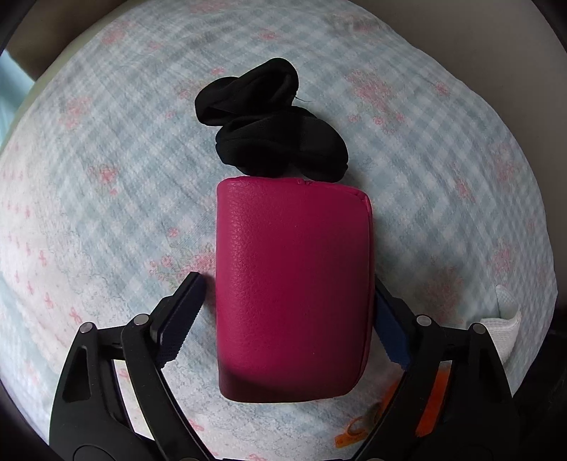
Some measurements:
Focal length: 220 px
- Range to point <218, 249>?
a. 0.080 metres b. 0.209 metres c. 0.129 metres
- a
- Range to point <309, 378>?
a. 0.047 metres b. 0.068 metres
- b
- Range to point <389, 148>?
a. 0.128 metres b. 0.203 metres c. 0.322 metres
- a
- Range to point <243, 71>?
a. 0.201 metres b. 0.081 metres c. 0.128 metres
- c
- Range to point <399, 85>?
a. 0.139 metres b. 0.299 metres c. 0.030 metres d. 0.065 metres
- a
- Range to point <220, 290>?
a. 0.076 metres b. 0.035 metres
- a
